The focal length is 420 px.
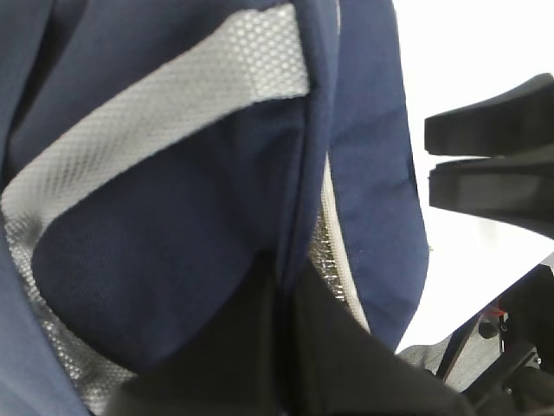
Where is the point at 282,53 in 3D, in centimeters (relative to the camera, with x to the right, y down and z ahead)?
(0.1, -3.2, 9.6)

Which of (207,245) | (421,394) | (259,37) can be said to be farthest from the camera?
(207,245)

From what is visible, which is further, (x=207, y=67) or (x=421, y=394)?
(x=207, y=67)

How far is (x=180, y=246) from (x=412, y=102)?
34.0 cm

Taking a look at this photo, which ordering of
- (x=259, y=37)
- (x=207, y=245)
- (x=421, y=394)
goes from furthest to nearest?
(x=207, y=245), (x=259, y=37), (x=421, y=394)

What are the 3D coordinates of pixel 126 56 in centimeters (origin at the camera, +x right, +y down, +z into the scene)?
(-3.8, -3.5, 10.9)

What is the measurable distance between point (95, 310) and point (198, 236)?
0.119 feet

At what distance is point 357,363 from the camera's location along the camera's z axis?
0.219 ft

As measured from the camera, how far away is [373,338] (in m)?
0.077

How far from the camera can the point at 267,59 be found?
9.7cm

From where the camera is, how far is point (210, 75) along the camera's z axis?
0.098 meters

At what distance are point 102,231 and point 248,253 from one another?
1.65 inches

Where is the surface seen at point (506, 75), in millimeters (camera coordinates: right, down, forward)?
(262, -134, 491)

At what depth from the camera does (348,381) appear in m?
0.060

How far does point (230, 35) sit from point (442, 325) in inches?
17.95

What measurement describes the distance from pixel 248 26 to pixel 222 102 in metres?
0.018

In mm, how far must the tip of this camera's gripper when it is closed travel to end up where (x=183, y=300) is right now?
32

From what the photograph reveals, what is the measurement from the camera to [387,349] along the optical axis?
0.073 m

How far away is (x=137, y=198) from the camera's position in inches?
4.79

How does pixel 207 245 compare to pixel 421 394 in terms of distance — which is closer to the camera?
pixel 421 394

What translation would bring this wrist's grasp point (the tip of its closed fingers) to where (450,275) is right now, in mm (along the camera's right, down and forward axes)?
(187, 57, 348)

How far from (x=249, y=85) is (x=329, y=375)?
65mm

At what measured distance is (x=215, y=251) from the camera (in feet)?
0.422

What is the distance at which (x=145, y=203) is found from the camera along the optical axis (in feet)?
0.402

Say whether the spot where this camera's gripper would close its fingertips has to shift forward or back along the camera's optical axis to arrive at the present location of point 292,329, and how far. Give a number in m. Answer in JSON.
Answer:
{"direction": "back", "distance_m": 0.028}

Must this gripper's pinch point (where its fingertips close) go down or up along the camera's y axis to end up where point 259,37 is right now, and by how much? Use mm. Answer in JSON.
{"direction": "up", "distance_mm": 66}

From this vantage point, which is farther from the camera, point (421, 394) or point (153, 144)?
point (153, 144)
